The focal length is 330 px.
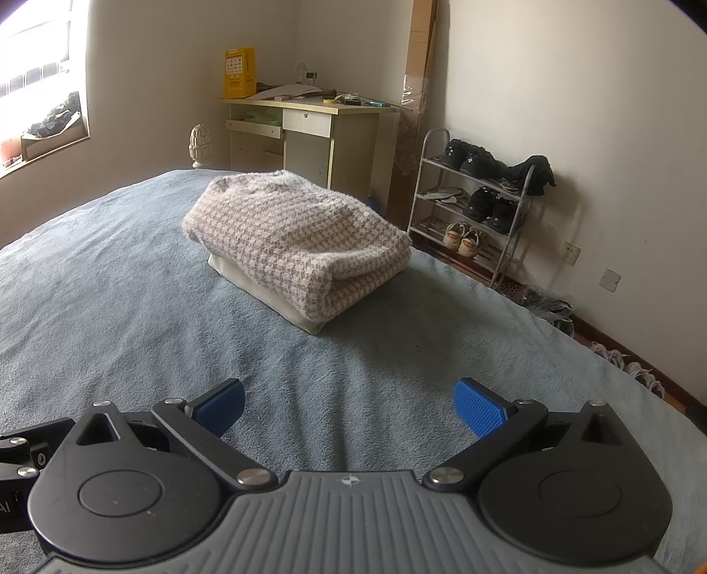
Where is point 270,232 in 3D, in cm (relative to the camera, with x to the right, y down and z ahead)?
(-9.8, -8.1, 38.6)

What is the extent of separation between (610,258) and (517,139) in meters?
0.615

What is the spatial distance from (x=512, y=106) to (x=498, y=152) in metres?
0.215

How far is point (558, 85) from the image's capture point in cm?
86.9

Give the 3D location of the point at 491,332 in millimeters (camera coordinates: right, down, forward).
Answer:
(210, 50, 457)

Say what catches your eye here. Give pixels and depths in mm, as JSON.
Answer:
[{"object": "metal shoe rack", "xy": [475, 176], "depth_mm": 1091}, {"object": "desk", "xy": [309, 128], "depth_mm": 1187}, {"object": "yellow box", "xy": [240, 73], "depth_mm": 1242}, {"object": "blue-grey bed cover", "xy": [111, 300], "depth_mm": 419}, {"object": "folded pink-and-white houndstooth fuzzy garment", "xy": [296, 243], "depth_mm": 389}]

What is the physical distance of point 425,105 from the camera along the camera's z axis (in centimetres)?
124.1

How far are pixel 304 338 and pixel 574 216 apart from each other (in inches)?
48.02

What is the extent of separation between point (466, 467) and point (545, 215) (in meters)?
1.388

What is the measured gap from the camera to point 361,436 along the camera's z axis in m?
0.309

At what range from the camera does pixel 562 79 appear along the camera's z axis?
33.31 inches

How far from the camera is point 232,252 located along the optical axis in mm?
398

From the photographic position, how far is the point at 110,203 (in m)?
0.690

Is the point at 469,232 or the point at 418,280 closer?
the point at 418,280

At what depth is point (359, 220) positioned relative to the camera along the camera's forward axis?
1.512 ft

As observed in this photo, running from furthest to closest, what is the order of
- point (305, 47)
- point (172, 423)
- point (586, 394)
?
point (305, 47)
point (586, 394)
point (172, 423)

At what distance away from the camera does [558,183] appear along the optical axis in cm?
105.5
